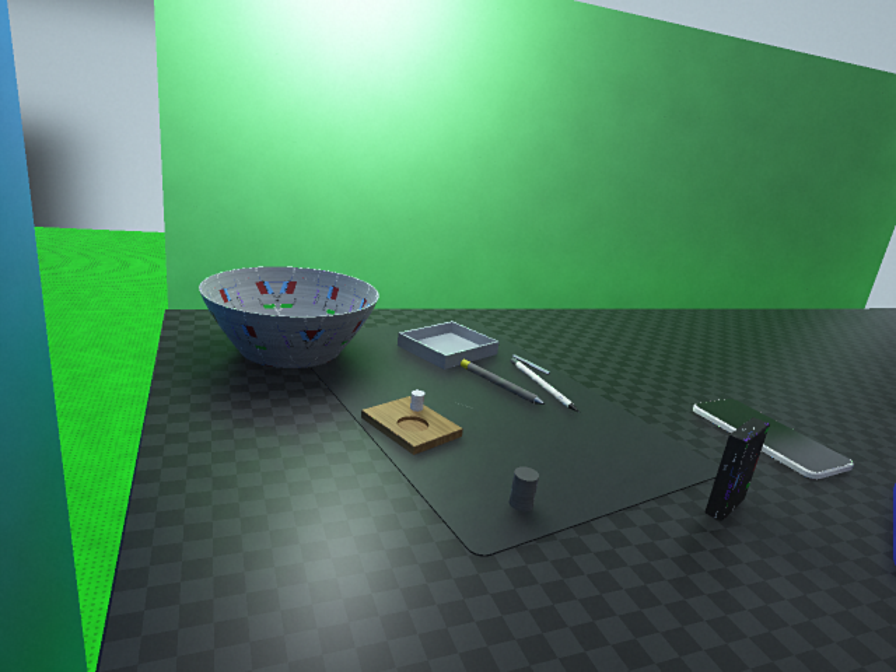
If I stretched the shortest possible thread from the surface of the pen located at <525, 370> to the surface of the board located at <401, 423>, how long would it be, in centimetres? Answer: 14.6 cm.
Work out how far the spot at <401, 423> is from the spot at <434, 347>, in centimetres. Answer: 21.8 cm.
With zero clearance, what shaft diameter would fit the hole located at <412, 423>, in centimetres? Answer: 3.0 cm.
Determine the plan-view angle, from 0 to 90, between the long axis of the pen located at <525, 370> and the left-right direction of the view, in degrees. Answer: 66 deg.
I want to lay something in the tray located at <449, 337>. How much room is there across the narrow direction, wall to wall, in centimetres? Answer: 8.3 cm.
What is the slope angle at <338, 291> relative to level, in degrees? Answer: 63 deg.
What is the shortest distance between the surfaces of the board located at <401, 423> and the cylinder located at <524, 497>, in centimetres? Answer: 9.3 cm.
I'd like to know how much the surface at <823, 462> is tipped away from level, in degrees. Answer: 1 deg.
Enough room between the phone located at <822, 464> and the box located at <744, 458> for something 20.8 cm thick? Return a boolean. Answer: False
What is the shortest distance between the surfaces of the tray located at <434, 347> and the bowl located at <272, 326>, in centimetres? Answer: 5.5 cm.
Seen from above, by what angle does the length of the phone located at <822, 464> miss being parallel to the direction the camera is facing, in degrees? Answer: 29 deg.
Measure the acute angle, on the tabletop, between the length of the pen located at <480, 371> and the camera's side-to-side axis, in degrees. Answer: 47 deg.
